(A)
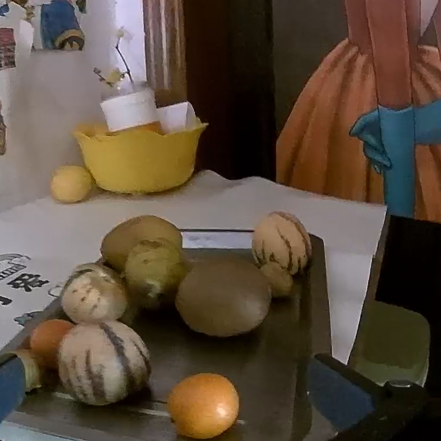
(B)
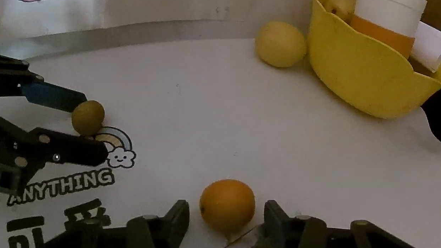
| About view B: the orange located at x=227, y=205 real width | 0.035 m |
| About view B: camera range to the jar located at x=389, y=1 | 0.208 m |
